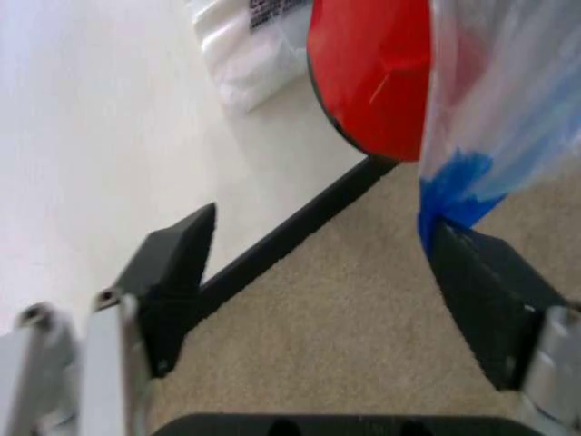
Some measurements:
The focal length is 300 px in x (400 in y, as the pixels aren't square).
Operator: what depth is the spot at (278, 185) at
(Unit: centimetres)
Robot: 49.2 cm.
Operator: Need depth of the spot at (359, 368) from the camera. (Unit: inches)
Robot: 15.8 in.
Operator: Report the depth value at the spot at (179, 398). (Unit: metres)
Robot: 0.451 m.
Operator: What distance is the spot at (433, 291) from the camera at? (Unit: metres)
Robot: 0.425 m.
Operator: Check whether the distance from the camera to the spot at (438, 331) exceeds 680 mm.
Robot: No.
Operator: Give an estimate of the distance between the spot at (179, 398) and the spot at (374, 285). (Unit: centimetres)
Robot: 33.0 cm.
